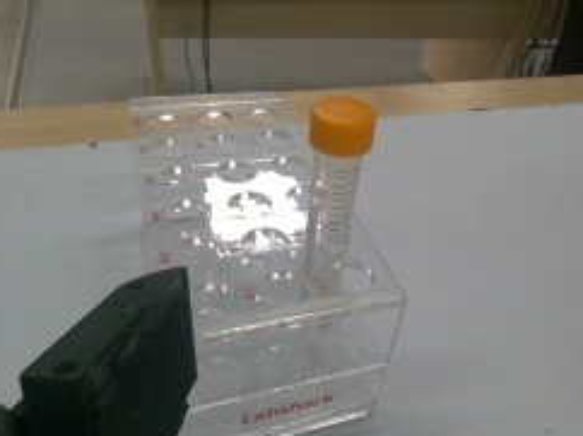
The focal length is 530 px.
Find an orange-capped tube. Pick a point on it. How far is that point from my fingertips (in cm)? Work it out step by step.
Where the fingertips would meet: pixel (388, 298), depth ~ 11.2 cm
Orange-capped tube: pixel (343, 119), depth ~ 16.0 cm
Forward = object depth - fingertip depth = 16.0 - 11.2 = 4.8 cm
Right of the fingertips ~ -0.9 cm
Down from the fingertips ~ -5.4 cm
Straight-line distance = sqrt(forward**2 + right**2 + down**2) = sqrt(4.8**2 + (-0.9)**2 + (-5.4)**2) = 7.3 cm
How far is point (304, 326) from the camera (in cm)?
17.1
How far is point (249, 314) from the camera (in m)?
0.165
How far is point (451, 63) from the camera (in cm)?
204.1
